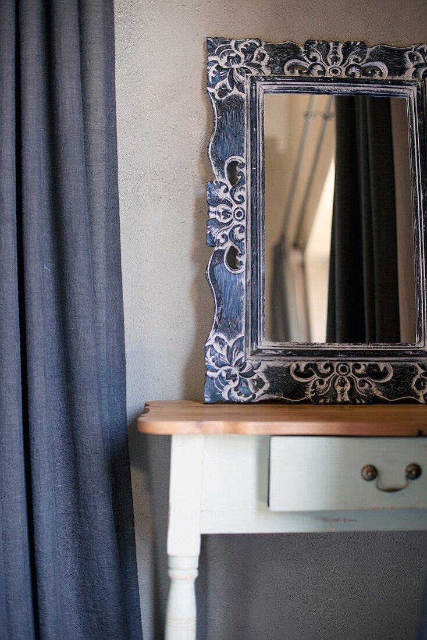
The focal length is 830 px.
What distance separates the mirror glass from the camera?
=> approximately 1.51 meters
How far into the scene is the drawer handle, counting from the camera?
=> approximately 1.23 meters
Okay, pixel (246, 466) versus pixel (242, 260): which one's closer to the camera?
=> pixel (246, 466)
How far into the scene is pixel (64, 162), counting from the camera?
=> approximately 1.41 meters
What distance is pixel (423, 144) from the camera at?
=> approximately 1.55 meters
how far between the drawer handle near (374, 475) and the mirror glass near (338, 219)
=> approximately 0.50 meters
